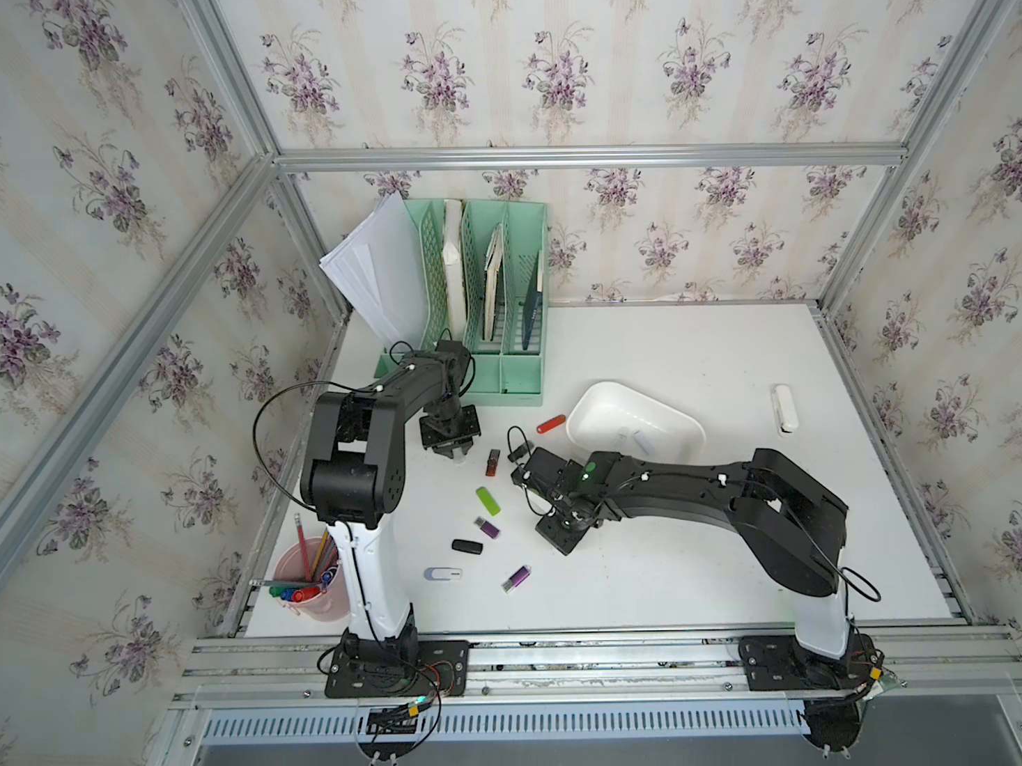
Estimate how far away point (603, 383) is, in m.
1.005
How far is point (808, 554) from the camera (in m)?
0.486
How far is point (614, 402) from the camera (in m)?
1.009
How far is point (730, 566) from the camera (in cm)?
84.5
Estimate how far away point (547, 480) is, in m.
0.692
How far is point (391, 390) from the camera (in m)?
0.610
